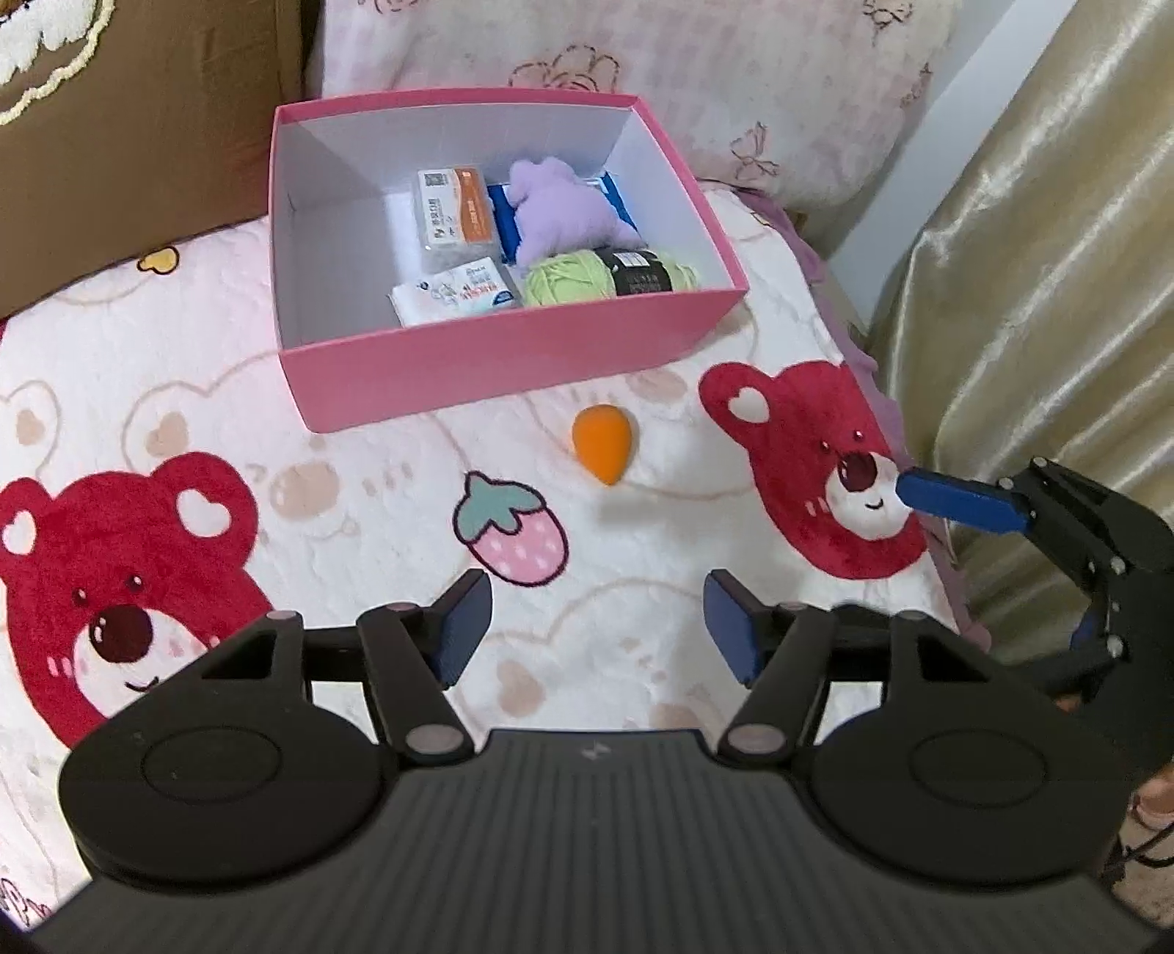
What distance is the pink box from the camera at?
31.6 cm

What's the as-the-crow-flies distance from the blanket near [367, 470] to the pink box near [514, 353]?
12.0 cm

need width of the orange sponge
4.2 cm

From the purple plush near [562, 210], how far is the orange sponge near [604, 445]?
17.7 cm

